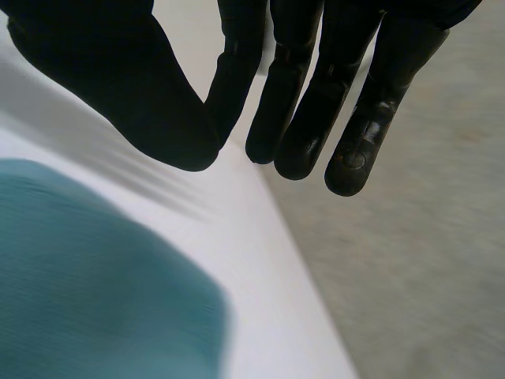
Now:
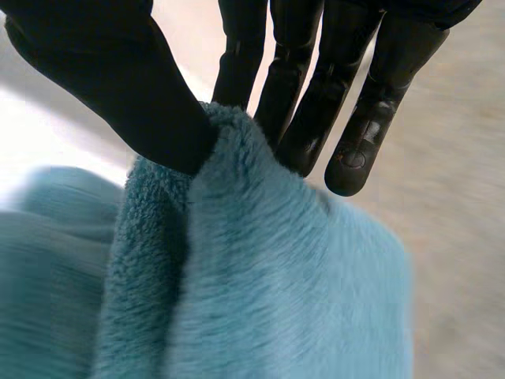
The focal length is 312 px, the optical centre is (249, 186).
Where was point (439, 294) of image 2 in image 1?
[336, 247]
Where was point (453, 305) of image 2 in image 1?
[346, 256]
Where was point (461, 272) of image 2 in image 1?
[355, 226]
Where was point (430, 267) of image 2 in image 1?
[329, 223]
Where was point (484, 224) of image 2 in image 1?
[375, 182]
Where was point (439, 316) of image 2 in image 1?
[335, 266]
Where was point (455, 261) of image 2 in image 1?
[350, 217]
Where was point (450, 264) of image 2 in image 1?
[346, 220]
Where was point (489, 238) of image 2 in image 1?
[378, 194]
